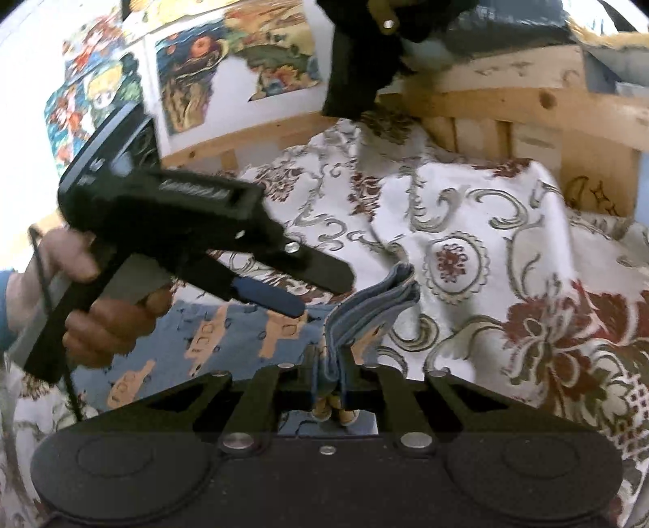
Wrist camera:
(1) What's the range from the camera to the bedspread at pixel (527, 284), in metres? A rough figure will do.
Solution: The bedspread at pixel (527, 284) sits about 0.19 metres away.
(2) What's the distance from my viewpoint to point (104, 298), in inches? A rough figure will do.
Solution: Somewhere near 6 inches.
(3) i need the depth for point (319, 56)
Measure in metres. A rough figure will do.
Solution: Around 0.78 metres.
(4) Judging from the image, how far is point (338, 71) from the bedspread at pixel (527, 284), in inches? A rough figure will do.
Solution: Estimated: 24 inches.
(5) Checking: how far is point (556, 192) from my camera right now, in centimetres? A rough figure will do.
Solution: Its depth is about 18 centimetres.
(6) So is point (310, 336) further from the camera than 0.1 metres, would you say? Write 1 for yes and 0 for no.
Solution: 1
